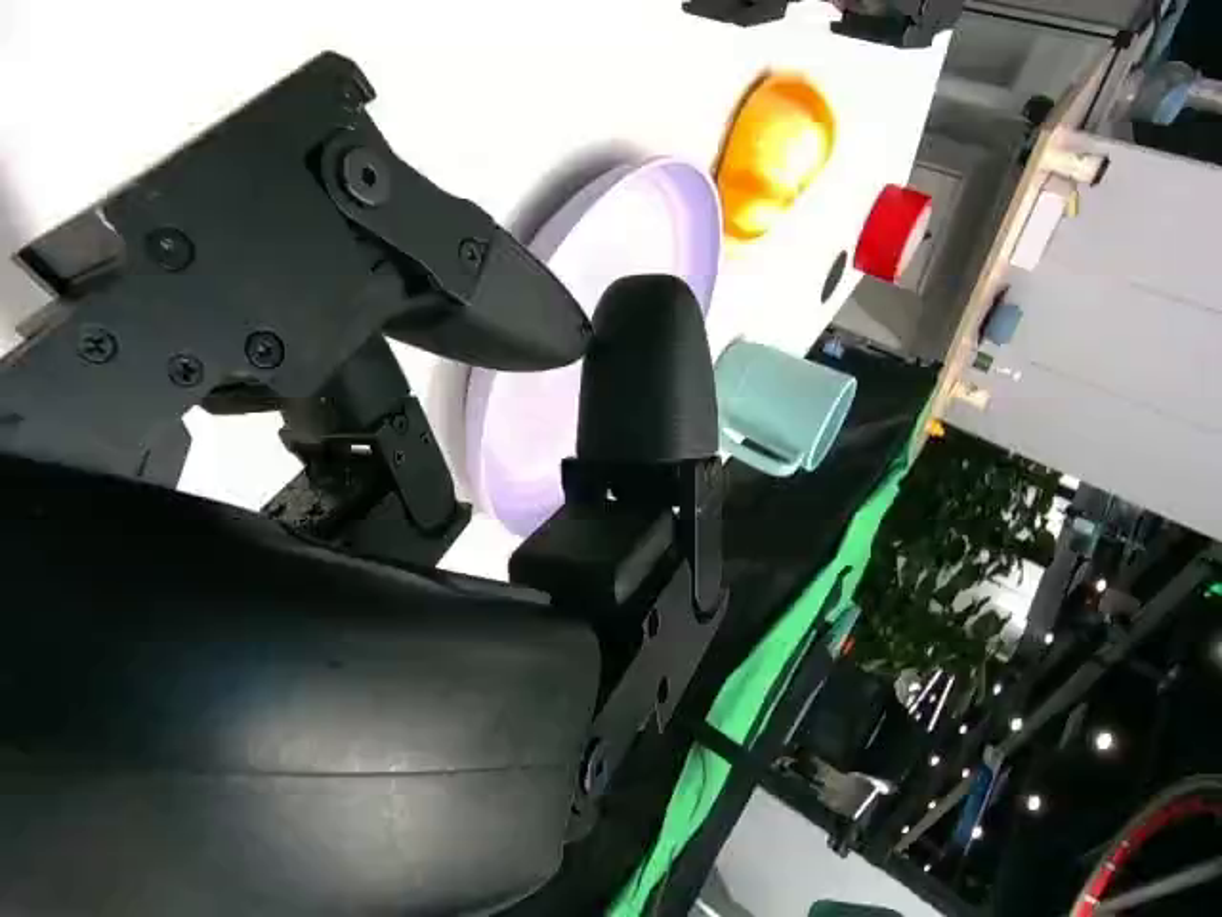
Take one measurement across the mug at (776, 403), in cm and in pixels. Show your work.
Real span ≈ 8.6 cm
Endpoints: (755, 466), (793, 357)
Span in the image = √((793 − 755)² + (466 − 357)²) = 115 px
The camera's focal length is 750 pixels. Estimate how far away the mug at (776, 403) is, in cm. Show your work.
Distance = focal length × real span ÷ span in the image = 750 × 8.6 ÷ 115 = 56.1 cm
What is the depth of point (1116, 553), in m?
4.224
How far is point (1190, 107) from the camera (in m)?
2.175
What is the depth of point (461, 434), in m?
0.317
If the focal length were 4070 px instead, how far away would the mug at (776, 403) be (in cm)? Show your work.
Distance = focal length × real span ÷ span in the image = 4070 × 8.6 ÷ 115 = 304.4 cm
